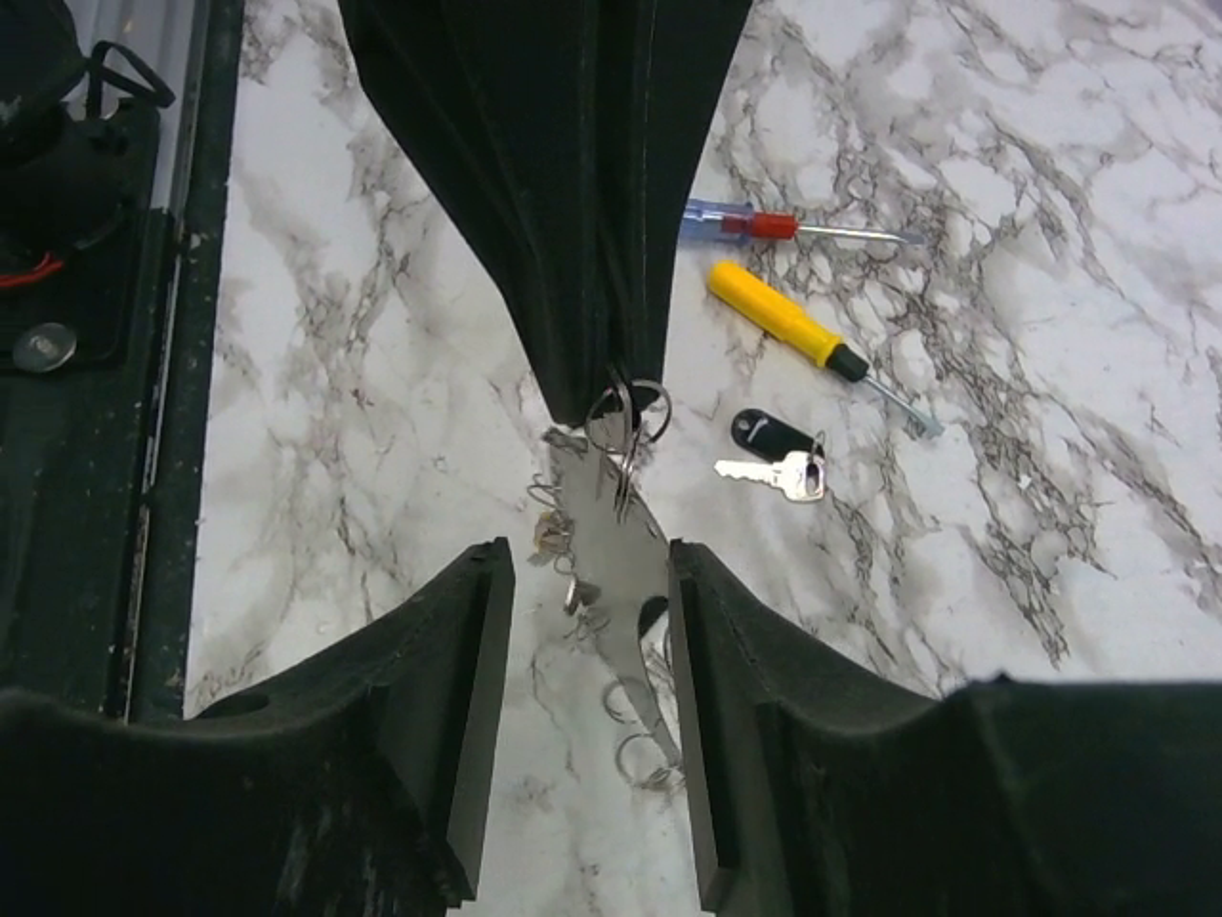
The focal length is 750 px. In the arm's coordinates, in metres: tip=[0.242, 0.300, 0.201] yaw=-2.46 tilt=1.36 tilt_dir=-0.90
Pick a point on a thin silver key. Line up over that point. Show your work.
Thin silver key: at (787, 476)
Where the gripper would land: (578, 719)
Error right in the picture: about 0.100 m
Error up in the picture: about 0.113 m
Picture right, in the arm's axes = (cos(yaw), sin(yaw)) = (cos(-2.46), sin(-2.46)) = (-0.777, -0.630)
Picture up, in the arm's axes = (-sin(yaw), cos(yaw)) = (0.630, -0.777)
Move = error right * picture right + error up * picture up = 0.100 * (-0.777, -0.630) + 0.113 * (0.630, -0.777) = (-0.007, -0.151) m
Target = tip + move = (0.242, 0.300) + (-0.007, -0.151) = (0.235, 0.149) m
Distance to move = sqrt((-0.007)^2 + (-0.151)^2) = 0.151 m
Lined up to begin with (within 0.02 m)? 0.151 >= 0.02, so no
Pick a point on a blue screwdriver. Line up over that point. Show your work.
Blue screwdriver: at (711, 220)
Where the gripper would land: (578, 719)
Error right in the picture: about 0.069 m
Error up in the picture: about 0.263 m
Picture right, in the arm's axes = (cos(yaw), sin(yaw)) = (cos(-2.46), sin(-2.46)) = (-0.777, -0.630)
Picture up, in the arm's axes = (-sin(yaw), cos(yaw)) = (0.630, -0.777)
Move = error right * picture right + error up * picture up = 0.069 * (-0.777, -0.630) + 0.263 * (0.630, -0.777) = (0.112, -0.248) m
Target = tip + move = (0.242, 0.300) + (0.112, -0.248) = (0.354, 0.052) m
Distance to move = sqrt(0.112^2 + (-0.248)^2) = 0.272 m
Lined up to begin with (within 0.02 m)? 0.272 >= 0.02, so no
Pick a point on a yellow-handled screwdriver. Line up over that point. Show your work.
Yellow-handled screwdriver: at (732, 285)
Where the gripper would land: (578, 719)
Error right in the picture: about 0.079 m
Error up in the picture: about 0.221 m
Picture right, in the arm's axes = (cos(yaw), sin(yaw)) = (cos(-2.46), sin(-2.46)) = (-0.777, -0.630)
Picture up, in the arm's axes = (-sin(yaw), cos(yaw)) = (0.630, -0.777)
Move = error right * picture right + error up * picture up = 0.079 * (-0.777, -0.630) + 0.221 * (0.630, -0.777) = (0.078, -0.221) m
Target = tip + move = (0.242, 0.300) + (0.078, -0.221) = (0.320, 0.079) m
Distance to move = sqrt(0.078^2 + (-0.221)^2) = 0.234 m
Lined up to begin with (within 0.02 m)? 0.234 >= 0.02, so no
